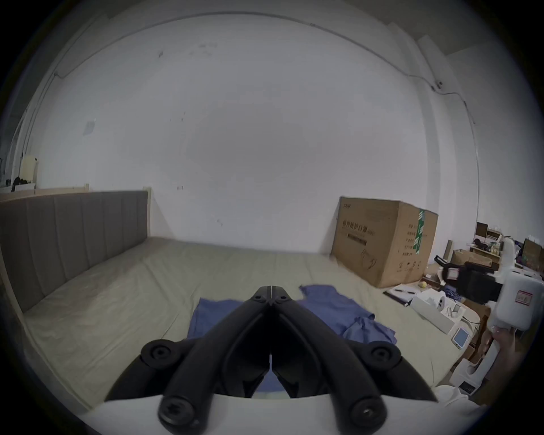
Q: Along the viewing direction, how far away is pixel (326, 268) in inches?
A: About 38.0 in from the camera.
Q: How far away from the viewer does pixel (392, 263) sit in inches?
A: The depth is 27.8 in.
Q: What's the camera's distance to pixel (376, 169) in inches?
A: 49.9 in.
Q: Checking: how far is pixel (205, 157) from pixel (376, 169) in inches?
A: roughly 58.3 in
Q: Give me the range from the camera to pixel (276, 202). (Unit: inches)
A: Maybe 46.6 in.
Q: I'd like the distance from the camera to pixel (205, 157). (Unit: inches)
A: It's roughly 41.5 in from the lens.
